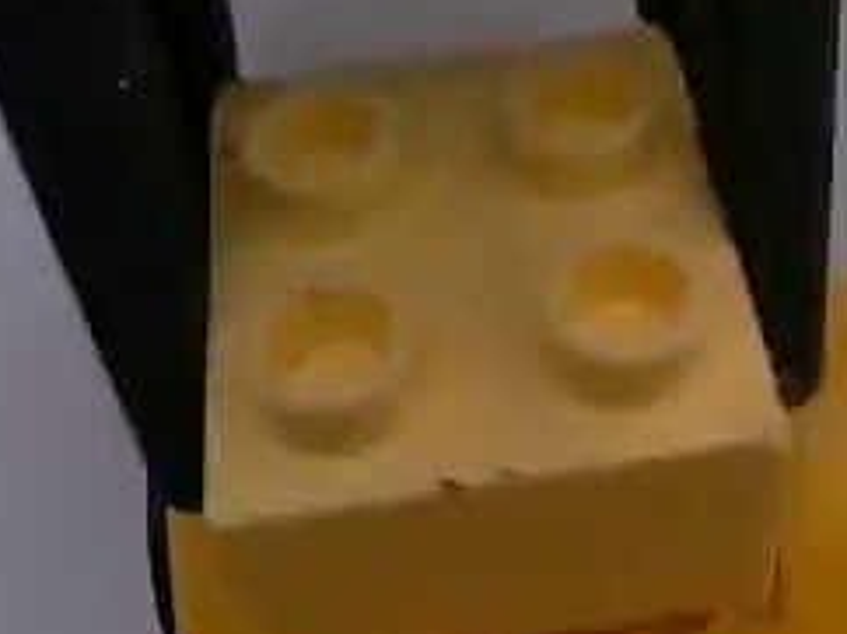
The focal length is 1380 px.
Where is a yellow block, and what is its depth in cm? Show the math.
Location: (498, 422)
Endpoints: (211, 389), (752, 310)
Apparent size = sqrt((752 - 211)^2 + (389 - 310)^2) = 547 px
Actual size: about 3.2 cm
Depth = focal length * actual size / apparent size = 1380 * 3.2 / 547 = 8.1 cm
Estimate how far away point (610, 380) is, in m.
0.078
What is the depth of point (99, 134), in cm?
7.8
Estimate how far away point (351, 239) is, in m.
0.085
